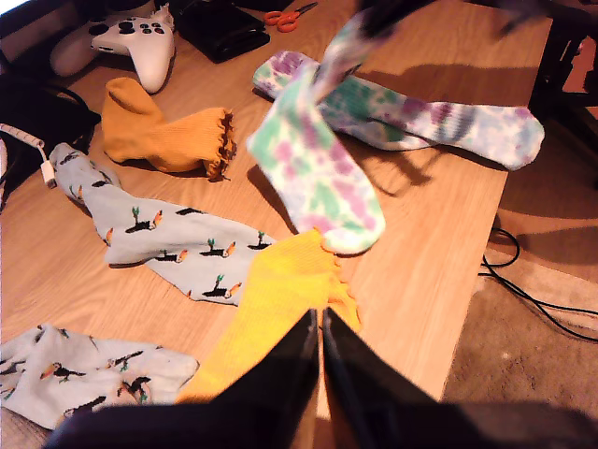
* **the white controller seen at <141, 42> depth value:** 51.0 centimetres
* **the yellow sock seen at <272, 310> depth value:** 29.6 centimetres
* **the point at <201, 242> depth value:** 35.0 centimetres
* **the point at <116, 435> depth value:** 5.4 centimetres
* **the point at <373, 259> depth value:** 36.7 centimetres
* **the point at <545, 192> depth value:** 140.1 centimetres
